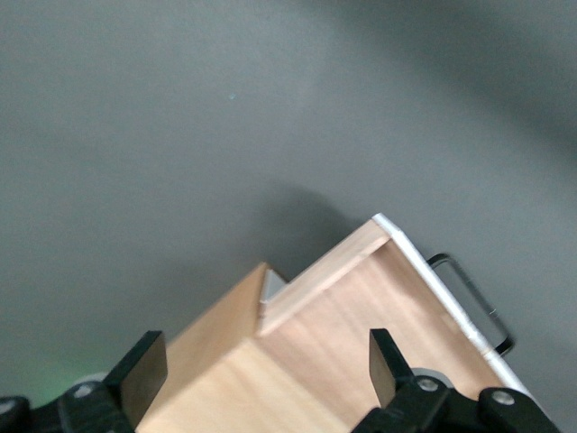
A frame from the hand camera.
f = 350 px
1. Which sits closer to the camera, the spot at pixel column 150, row 77 or the cabinet at pixel column 225, row 379, in this frame?
1: the cabinet at pixel column 225, row 379 2: the spot at pixel column 150, row 77
1
2. Which is the more faraway one, the spot at pixel column 187, row 201 or the spot at pixel column 491, row 392?
1: the spot at pixel column 187, row 201 2: the spot at pixel column 491, row 392
1
3. Which is nearer to us in this shot, the spot at pixel column 30, row 155 or the spot at pixel column 306, row 280?
1: the spot at pixel column 30, row 155 2: the spot at pixel column 306, row 280
2
4. How do the spot at pixel column 85, row 356 and the spot at pixel column 374, row 260 compare, which is closer to the camera?
1: the spot at pixel column 85, row 356 2: the spot at pixel column 374, row 260
2
